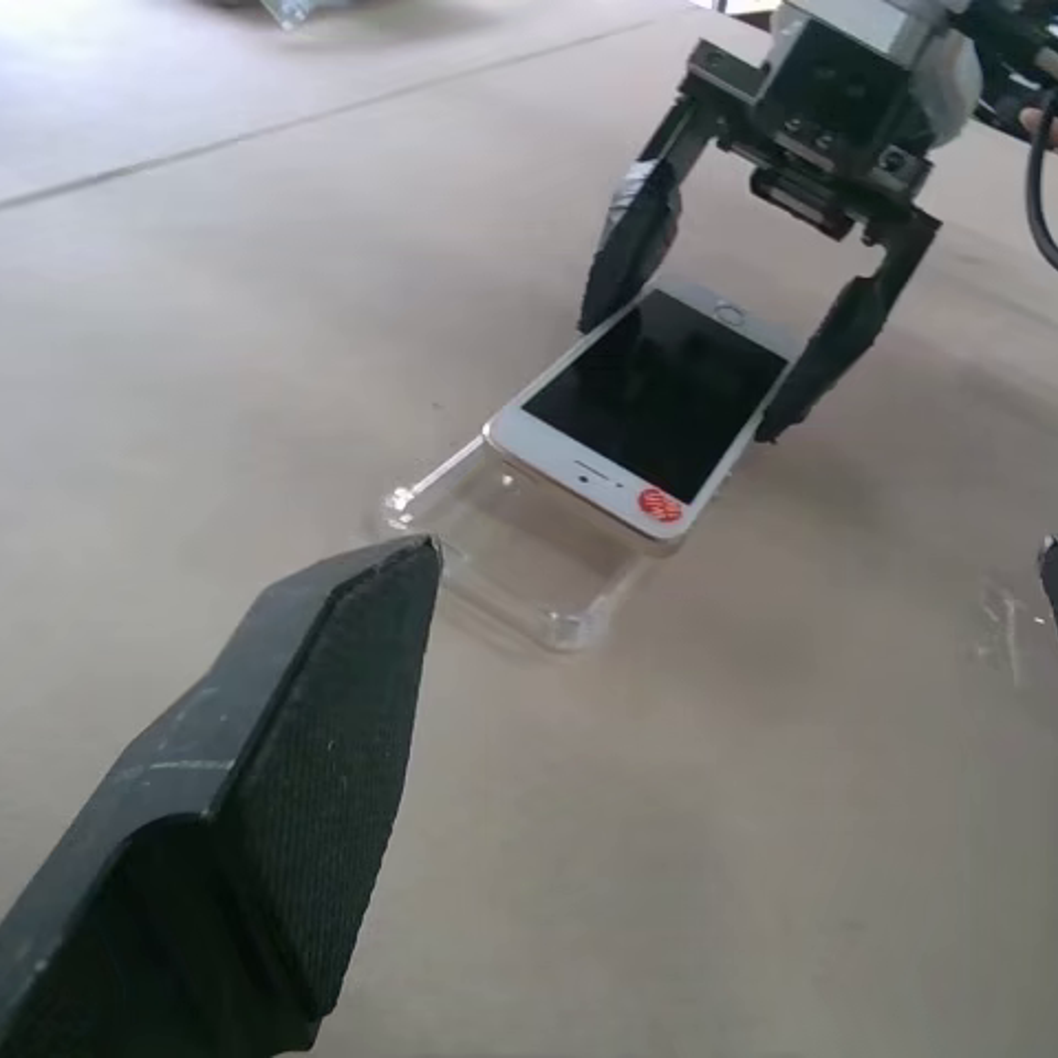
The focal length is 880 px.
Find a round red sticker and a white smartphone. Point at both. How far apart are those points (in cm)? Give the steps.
Round red sticker: pixel (653, 501), depth ≈ 22.2 cm
White smartphone: pixel (644, 417), depth ≈ 24.5 cm
Difference in the image plane ≈ 2.5 cm
Depth difference = 24.5 - 22.2 = 2.3 cm
Distance = √(difference in the image plane² + depth difference²) = √(2.5² + 2.3²) = 3.4 cm
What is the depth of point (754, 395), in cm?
26.8
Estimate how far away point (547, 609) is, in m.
0.207
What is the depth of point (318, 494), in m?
0.214
